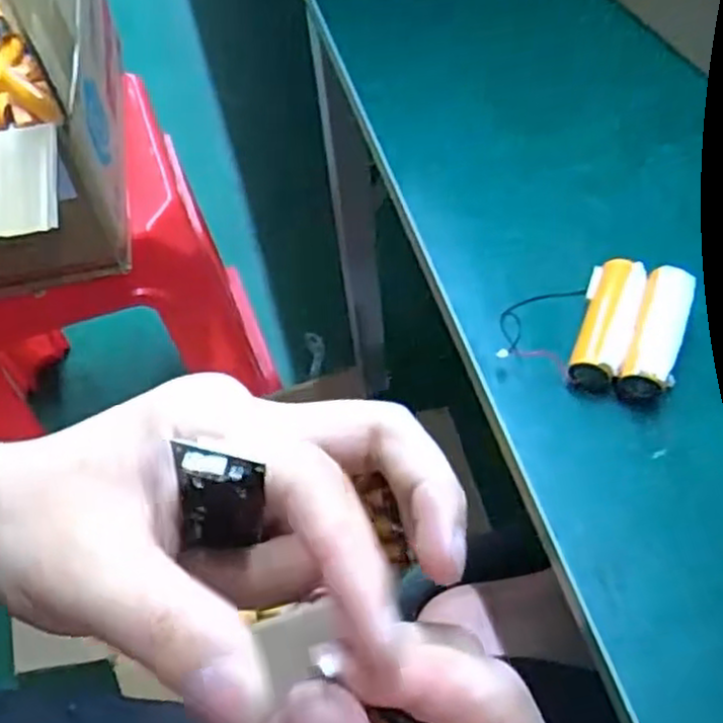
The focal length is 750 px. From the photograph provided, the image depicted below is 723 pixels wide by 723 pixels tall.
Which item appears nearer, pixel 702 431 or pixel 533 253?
pixel 702 431

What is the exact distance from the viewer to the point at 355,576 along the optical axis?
0.573 feet

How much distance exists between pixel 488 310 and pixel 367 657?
0.878 feet

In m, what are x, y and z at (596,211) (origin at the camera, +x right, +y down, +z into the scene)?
(0.140, -0.089, 0.448)

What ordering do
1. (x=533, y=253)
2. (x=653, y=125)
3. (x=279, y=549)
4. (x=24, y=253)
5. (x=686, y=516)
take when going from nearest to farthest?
(x=279, y=549) → (x=686, y=516) → (x=533, y=253) → (x=653, y=125) → (x=24, y=253)

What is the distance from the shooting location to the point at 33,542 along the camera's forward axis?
0.632ft

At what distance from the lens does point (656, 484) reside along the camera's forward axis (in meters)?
0.353

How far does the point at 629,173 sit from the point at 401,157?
0.465 feet

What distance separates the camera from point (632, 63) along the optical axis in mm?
516

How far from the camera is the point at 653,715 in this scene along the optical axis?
300 millimetres

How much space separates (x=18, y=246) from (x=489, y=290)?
1.379 feet

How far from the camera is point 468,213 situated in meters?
0.462

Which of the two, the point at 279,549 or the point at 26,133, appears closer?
the point at 279,549

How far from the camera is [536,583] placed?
484mm

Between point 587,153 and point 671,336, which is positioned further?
point 587,153

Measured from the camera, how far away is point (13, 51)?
0.782m

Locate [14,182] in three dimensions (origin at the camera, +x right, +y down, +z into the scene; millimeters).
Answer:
(-241, -124, 523)

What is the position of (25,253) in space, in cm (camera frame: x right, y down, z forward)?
(-28.7, -9.2, 64.5)

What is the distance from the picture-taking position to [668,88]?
1.640ft

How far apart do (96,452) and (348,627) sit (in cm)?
8.3

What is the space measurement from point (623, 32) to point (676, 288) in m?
0.250

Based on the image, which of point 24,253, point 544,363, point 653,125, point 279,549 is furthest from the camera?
point 24,253

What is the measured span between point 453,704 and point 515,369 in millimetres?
232
